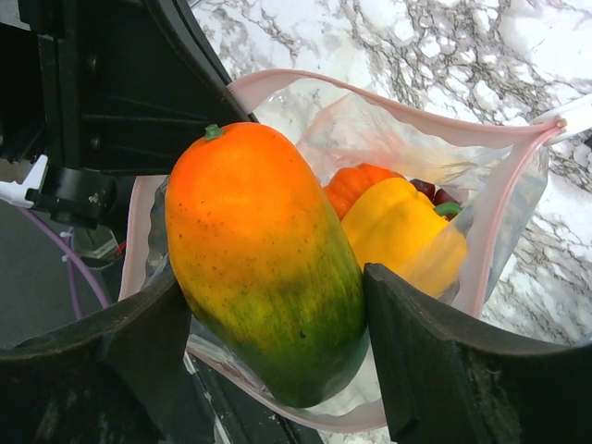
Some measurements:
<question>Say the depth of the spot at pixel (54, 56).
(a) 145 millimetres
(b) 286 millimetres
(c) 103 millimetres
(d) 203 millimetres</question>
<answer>c</answer>
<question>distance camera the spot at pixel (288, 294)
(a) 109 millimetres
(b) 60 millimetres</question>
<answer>a</answer>
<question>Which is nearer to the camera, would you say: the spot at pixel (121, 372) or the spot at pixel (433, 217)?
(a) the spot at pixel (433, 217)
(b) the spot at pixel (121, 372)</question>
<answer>b</answer>
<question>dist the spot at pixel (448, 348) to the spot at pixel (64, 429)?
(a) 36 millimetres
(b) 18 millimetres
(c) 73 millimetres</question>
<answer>c</answer>
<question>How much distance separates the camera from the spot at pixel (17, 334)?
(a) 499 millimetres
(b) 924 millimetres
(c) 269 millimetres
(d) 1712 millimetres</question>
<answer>a</answer>
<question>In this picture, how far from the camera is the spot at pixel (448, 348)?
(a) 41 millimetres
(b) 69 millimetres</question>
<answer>b</answer>
